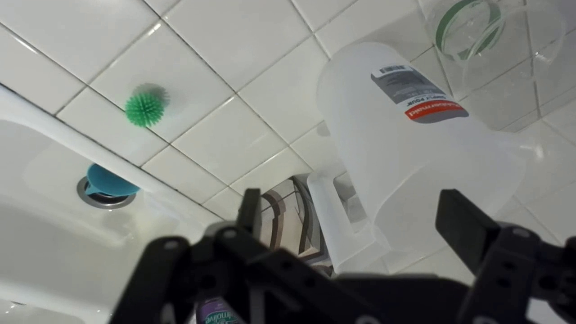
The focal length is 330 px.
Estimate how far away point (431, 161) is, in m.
0.236
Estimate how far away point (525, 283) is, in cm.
8.6
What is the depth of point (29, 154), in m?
0.564
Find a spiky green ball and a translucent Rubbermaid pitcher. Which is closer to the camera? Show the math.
Spiky green ball: at (145, 106), depth ~ 35.2 cm
Translucent Rubbermaid pitcher: at (419, 150), depth ~ 24.4 cm
Compare the depths: 24.4 < 35.2
Closer: translucent Rubbermaid pitcher
